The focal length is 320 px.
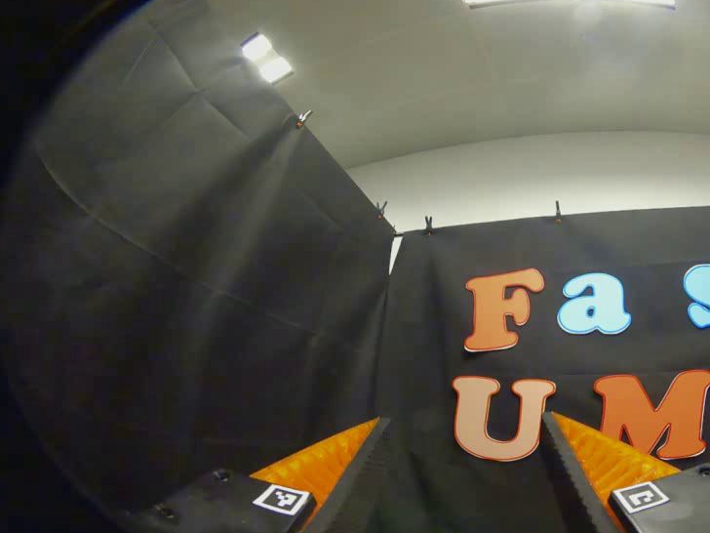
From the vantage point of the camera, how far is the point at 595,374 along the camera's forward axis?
0.538 m

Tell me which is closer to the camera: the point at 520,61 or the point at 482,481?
the point at 482,481

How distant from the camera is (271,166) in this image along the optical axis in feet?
2.469

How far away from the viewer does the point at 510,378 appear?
2.256ft

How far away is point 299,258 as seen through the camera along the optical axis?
0.801 metres

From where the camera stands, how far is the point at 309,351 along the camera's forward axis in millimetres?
765

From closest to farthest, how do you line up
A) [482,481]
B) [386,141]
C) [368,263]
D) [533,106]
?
1. [482,481]
2. [368,263]
3. [533,106]
4. [386,141]

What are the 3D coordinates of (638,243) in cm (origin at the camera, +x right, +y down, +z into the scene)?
(74.6, -8.2, 57.9)

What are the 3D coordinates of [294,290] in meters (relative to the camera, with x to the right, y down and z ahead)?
(-0.154, 0.065, 0.768)

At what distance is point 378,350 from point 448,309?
0.276 m

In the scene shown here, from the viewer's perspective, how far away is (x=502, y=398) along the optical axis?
26.91 inches

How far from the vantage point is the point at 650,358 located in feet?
1.487

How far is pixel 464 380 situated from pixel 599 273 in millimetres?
508

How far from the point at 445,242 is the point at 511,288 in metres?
0.300

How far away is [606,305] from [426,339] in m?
0.540

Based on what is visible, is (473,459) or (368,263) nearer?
(473,459)

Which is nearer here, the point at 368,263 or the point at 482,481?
the point at 482,481

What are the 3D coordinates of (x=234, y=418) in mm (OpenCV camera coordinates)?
(-285, 341, 554)

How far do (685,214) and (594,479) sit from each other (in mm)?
976

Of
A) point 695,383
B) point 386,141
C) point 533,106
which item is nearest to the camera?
point 695,383

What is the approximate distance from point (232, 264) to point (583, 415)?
0.898 meters

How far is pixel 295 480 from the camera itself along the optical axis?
87 mm

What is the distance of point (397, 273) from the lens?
3.503 ft
